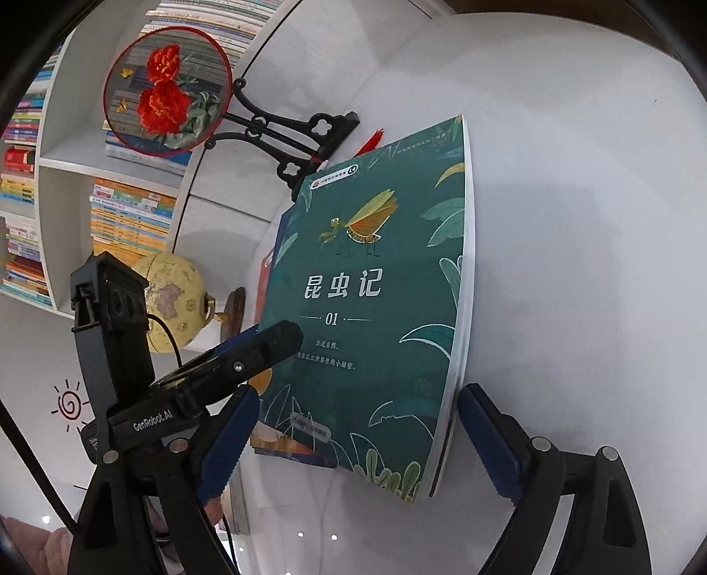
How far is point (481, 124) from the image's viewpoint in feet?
0.446

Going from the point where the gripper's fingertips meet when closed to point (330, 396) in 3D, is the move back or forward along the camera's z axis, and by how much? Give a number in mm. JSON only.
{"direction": "forward", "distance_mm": 22}

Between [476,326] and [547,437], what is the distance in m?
0.062

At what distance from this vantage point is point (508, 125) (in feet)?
0.390

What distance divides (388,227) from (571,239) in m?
0.103

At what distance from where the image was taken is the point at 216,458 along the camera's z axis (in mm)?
71

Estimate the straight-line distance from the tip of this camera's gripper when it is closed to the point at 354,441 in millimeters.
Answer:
30

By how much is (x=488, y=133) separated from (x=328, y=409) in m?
0.198

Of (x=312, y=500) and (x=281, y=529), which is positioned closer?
(x=312, y=500)

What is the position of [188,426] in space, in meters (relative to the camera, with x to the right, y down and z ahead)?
(-0.084, 0.056, 0.108)

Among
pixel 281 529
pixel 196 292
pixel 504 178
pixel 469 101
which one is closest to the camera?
pixel 504 178

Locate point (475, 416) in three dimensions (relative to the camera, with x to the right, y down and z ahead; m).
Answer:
(0.045, 0.040, 0.093)

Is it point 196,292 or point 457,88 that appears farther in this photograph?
point 196,292

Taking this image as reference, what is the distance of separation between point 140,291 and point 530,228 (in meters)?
0.272

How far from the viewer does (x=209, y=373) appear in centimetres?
11.2

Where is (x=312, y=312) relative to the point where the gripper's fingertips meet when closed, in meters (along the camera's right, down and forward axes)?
(-0.031, -0.036, 0.053)

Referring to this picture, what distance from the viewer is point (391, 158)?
0.175 metres

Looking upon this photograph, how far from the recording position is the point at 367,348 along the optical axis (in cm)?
14.3

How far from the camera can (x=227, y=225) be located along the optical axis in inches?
18.29

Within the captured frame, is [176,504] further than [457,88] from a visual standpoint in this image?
No

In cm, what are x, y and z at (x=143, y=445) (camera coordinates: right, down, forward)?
(-11.5, 7.1, 10.0)

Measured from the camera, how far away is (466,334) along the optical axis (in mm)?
115

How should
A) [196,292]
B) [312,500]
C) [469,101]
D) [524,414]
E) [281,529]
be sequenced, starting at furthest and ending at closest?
[196,292] → [281,529] → [312,500] → [469,101] → [524,414]

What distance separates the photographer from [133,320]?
143 mm

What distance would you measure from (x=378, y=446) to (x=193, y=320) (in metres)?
0.432

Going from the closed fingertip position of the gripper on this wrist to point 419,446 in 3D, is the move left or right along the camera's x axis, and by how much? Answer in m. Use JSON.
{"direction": "right", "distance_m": 0.026}

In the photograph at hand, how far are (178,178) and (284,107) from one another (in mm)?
242
